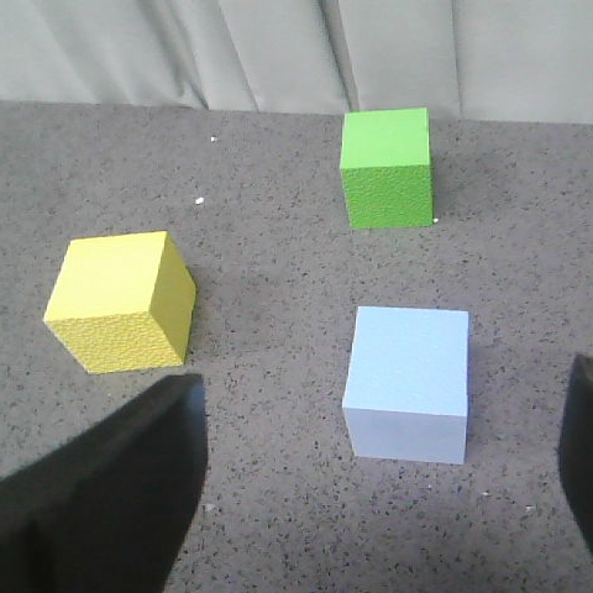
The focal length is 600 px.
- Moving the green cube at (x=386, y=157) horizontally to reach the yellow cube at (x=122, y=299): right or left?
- Left.
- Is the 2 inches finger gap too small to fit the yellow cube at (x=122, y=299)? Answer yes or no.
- Yes.
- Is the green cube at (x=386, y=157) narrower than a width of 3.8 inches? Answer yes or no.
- Yes.
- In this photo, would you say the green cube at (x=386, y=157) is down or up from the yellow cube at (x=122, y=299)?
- Up.
